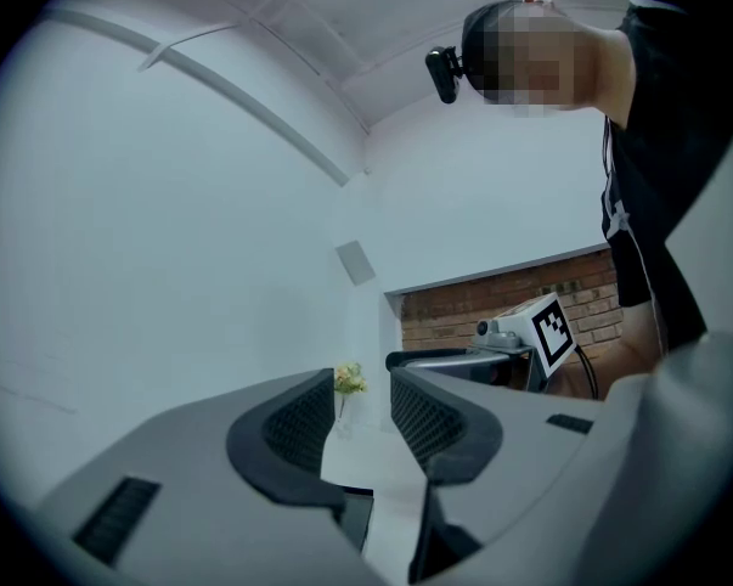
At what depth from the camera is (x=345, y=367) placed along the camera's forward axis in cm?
69.4

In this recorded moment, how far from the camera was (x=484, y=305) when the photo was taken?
767 mm

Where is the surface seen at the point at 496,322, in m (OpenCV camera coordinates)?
(0.147, 0.035, 0.183)

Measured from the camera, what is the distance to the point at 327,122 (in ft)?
3.05

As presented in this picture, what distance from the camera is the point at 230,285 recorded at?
1.623ft

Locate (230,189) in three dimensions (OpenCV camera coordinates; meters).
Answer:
(-0.485, -0.365, 0.505)

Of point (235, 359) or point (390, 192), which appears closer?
point (235, 359)

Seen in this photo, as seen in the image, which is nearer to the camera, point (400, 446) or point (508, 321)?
point (508, 321)

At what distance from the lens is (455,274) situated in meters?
0.74

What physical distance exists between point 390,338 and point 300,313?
461 mm

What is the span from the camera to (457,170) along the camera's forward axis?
819mm

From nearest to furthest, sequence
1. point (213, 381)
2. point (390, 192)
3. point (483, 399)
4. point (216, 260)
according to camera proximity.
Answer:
point (483, 399)
point (213, 381)
point (216, 260)
point (390, 192)

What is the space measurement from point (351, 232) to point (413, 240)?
1.030 feet

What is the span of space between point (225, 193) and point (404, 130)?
1.39 meters

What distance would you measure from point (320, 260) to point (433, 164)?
87.5 cm

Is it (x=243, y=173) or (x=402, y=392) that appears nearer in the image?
(x=402, y=392)

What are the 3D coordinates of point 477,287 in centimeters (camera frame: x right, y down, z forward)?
(53.1, -2.2, 80.3)

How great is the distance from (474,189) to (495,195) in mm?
109

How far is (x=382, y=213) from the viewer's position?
1.05m

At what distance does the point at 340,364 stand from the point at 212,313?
0.56 metres

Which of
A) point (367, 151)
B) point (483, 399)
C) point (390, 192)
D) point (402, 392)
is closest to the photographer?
point (483, 399)

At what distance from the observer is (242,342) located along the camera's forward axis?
1.635 ft

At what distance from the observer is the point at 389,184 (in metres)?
1.07
